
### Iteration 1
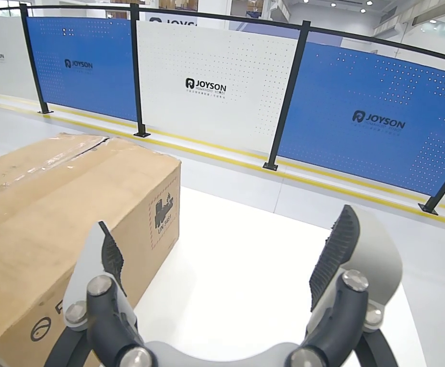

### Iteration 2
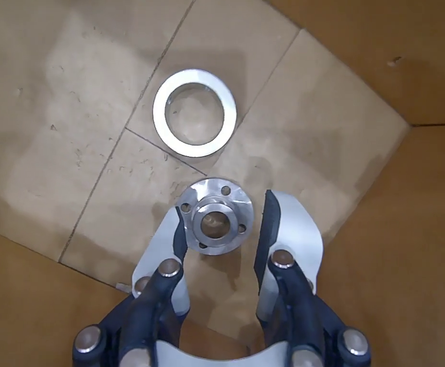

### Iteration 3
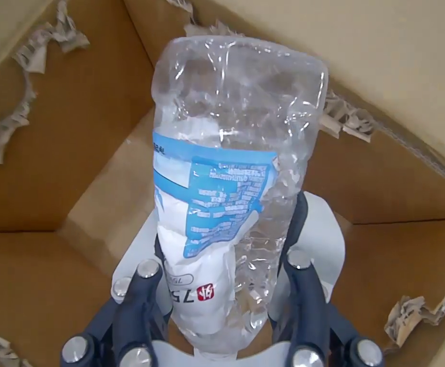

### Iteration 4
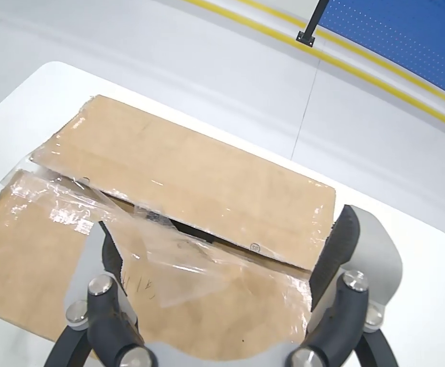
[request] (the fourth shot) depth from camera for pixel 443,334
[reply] 0.37 m
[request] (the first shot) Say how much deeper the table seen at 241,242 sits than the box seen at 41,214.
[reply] 0.24 m
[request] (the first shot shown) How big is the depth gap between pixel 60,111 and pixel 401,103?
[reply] 1.11 m
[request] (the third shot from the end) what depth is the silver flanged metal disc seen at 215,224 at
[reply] 0.16 m
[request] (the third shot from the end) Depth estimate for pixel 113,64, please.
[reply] 0.15 m
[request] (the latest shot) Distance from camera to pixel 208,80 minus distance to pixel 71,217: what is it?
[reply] 1.21 m
